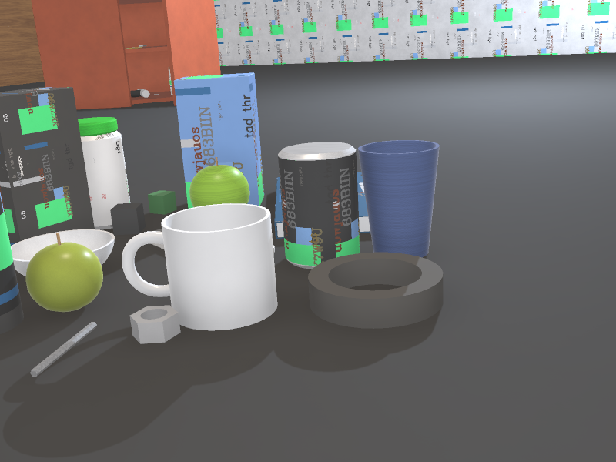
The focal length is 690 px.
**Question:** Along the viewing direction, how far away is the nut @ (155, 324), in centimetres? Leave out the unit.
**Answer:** 51.4

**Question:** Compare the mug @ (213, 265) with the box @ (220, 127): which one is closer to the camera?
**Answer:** mug

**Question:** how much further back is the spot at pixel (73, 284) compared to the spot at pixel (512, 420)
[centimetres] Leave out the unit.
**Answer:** 17.2

